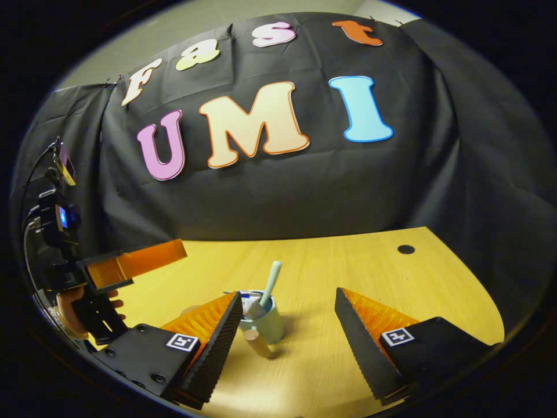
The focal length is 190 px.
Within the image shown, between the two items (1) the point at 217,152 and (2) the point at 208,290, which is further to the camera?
(1) the point at 217,152

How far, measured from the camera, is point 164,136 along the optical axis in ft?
2.081

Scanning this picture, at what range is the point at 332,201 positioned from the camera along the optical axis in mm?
589

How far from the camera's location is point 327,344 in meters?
0.214

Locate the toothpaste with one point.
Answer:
(245, 298)

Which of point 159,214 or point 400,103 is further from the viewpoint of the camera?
point 159,214

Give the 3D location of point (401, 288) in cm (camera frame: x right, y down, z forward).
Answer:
(24.8, 18.2, 28.7)

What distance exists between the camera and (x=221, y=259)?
0.598 metres

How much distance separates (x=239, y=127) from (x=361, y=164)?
43.3 centimetres

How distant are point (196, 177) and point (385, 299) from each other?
0.747 metres

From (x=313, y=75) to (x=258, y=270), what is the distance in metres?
0.744

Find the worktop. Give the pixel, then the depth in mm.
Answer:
[379, 278], 343 mm

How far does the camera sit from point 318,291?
14.23 inches

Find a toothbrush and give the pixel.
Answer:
[270, 282]

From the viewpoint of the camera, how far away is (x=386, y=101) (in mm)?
439

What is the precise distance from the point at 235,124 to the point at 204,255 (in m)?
0.550

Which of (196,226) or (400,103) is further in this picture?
(196,226)

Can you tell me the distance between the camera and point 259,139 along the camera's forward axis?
59.2 centimetres

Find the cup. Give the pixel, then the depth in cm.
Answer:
(263, 321), 21.2 cm

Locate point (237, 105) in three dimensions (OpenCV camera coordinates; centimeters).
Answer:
(-15.4, -42.4, 56.8)

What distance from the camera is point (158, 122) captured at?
629mm
